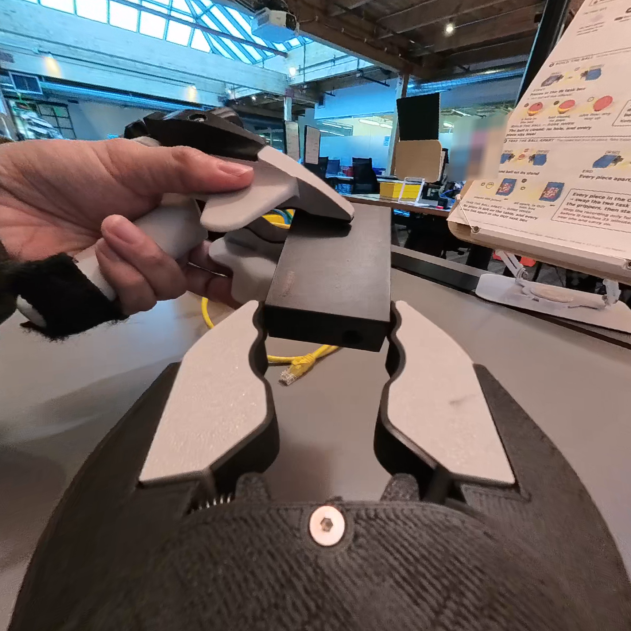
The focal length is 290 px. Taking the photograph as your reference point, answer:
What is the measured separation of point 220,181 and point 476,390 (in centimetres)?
13.8

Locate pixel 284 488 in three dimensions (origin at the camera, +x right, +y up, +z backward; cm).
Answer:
(-1.8, -10.6, -17.9)

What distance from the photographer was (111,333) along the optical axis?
1.077 ft

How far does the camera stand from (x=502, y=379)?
0.938 ft

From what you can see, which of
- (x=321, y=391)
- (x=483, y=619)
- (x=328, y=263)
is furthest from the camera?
(x=321, y=391)

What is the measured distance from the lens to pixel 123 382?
26.1 cm

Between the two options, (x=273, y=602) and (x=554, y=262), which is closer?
(x=273, y=602)

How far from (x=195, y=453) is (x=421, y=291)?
48.2 centimetres

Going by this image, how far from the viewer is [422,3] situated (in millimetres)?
4844

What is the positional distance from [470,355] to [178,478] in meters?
0.33

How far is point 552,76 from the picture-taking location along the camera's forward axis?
1.448 feet

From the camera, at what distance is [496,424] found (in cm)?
7.0

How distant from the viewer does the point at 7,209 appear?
0.464ft

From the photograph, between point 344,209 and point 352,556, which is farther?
point 344,209

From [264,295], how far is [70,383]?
207 millimetres

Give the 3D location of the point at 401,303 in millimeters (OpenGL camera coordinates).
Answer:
(36, 5, -121)

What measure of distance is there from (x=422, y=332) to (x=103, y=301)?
149 millimetres

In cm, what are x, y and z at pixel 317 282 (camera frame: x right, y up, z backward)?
(0.1, 1.4, -12.8)

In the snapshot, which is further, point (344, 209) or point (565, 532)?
point (344, 209)

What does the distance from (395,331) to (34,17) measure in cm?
765.1

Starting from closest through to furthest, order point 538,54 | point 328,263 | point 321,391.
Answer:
point 328,263 → point 321,391 → point 538,54

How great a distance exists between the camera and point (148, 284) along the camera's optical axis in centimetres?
15.7

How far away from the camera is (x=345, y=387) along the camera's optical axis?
0.875 feet
